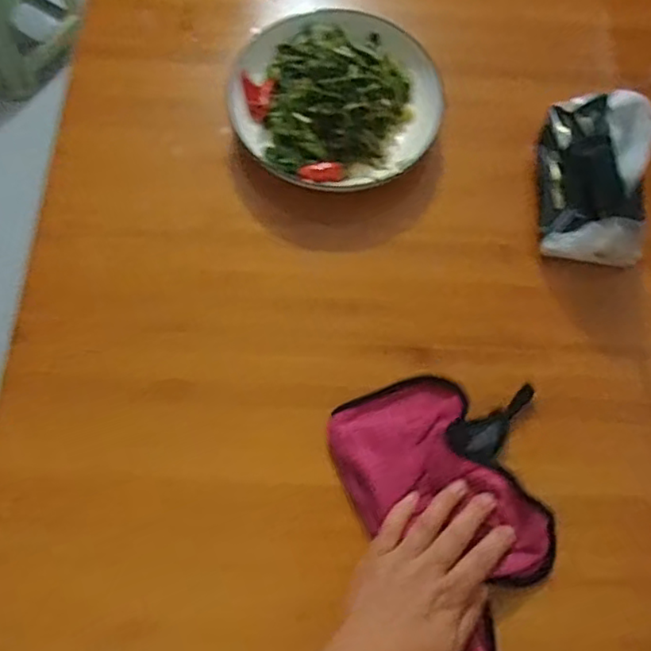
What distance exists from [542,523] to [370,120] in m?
0.389

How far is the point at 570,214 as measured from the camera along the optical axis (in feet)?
1.924

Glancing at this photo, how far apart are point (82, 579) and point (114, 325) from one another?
0.674ft

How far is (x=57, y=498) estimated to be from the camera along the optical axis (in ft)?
1.635

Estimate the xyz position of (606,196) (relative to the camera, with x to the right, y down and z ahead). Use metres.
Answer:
(0.246, -0.113, 0.558)

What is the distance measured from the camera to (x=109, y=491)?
512 millimetres

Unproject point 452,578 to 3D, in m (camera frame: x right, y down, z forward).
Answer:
(0.093, 0.184, 0.465)

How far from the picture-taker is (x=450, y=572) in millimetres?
466

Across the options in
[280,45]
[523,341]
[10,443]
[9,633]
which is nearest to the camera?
[9,633]

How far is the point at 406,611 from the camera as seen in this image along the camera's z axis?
444 millimetres

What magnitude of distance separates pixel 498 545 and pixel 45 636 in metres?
0.343

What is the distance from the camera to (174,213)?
59.5cm

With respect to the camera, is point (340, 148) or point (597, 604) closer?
point (597, 604)

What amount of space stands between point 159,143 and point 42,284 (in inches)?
6.85

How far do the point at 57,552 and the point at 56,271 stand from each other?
238mm

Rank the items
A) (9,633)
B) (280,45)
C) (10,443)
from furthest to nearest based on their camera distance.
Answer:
(280,45) > (10,443) > (9,633)

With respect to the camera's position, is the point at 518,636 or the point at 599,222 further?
the point at 599,222

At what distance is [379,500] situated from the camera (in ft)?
1.689

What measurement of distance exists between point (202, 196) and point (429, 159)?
225 mm

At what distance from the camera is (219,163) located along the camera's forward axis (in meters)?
0.617

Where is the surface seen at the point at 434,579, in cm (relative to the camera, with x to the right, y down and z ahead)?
(7.9, 18.2, 46.0)

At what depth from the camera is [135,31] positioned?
0.646m

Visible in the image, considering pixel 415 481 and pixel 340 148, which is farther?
pixel 340 148
